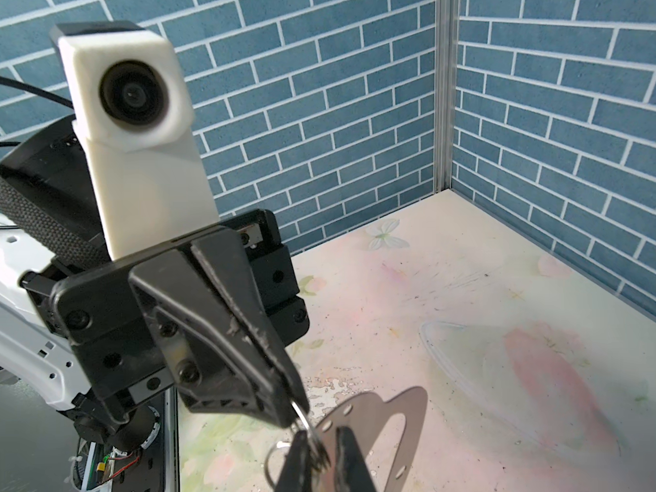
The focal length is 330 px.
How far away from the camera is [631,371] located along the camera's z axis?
0.448 metres

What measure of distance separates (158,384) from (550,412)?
48.6cm

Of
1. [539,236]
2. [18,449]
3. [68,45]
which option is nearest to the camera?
[68,45]

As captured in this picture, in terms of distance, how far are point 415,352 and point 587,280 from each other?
1.048 ft

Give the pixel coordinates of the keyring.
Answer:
(309,429)

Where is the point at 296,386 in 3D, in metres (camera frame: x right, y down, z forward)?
(-0.009, 0.036, 0.088)

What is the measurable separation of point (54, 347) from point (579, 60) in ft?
2.513

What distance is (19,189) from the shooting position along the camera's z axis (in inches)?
5.90

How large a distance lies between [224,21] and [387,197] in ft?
1.662

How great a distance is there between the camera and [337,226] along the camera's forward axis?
0.842 meters

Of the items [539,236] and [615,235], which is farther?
[539,236]

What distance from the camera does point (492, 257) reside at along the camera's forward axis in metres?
0.645

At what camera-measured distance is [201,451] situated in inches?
18.35

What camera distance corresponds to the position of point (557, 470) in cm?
38.1

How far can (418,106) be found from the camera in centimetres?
76.5

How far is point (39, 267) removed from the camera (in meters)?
0.233

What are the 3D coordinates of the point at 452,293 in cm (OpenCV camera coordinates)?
(22.3, 8.1, 60.0)

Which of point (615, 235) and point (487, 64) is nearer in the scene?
point (615, 235)
